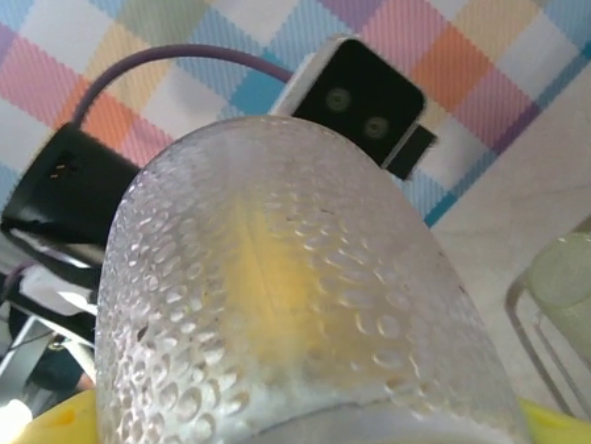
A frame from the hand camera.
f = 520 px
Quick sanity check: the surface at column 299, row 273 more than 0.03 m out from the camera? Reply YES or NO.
YES
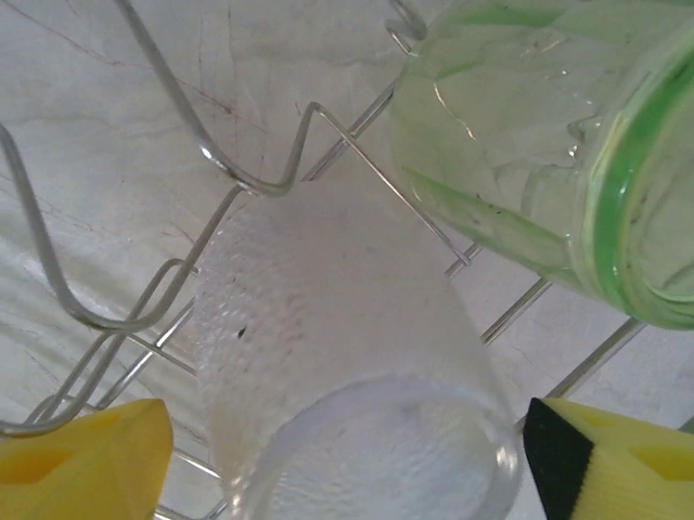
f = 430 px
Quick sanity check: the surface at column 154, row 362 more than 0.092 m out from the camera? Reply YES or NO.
YES
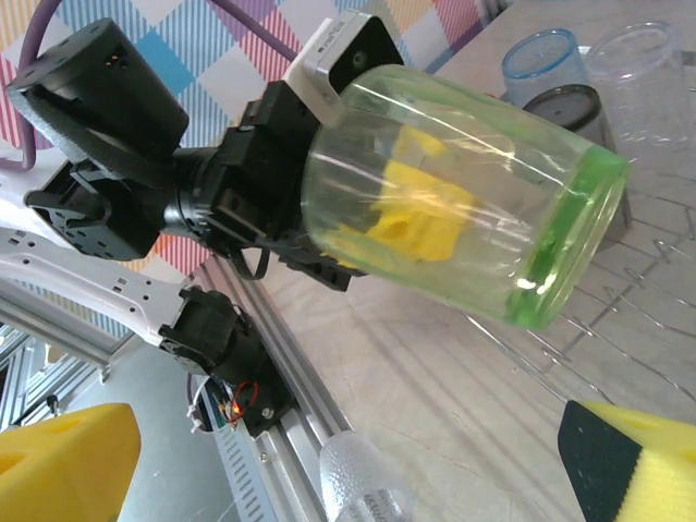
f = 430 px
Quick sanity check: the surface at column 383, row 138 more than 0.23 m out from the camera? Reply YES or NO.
NO
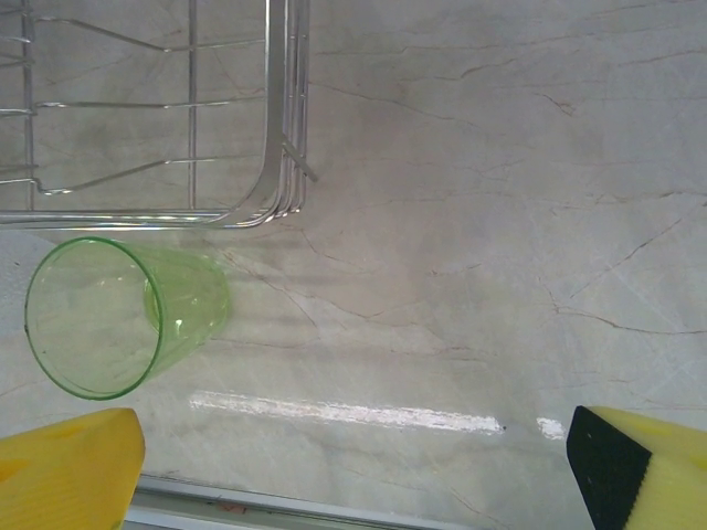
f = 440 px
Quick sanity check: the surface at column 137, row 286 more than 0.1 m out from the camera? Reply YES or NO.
YES
